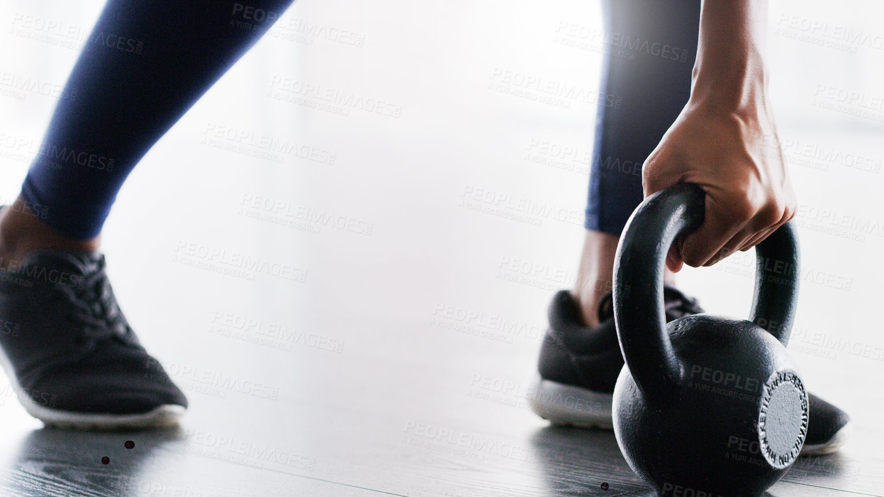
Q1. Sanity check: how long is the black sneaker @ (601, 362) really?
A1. roughly 30.1 cm

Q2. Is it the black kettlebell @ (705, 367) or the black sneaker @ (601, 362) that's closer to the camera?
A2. the black kettlebell

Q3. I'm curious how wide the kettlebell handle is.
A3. roughly 13.7 cm

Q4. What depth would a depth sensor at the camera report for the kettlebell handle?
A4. roughly 102.9 cm

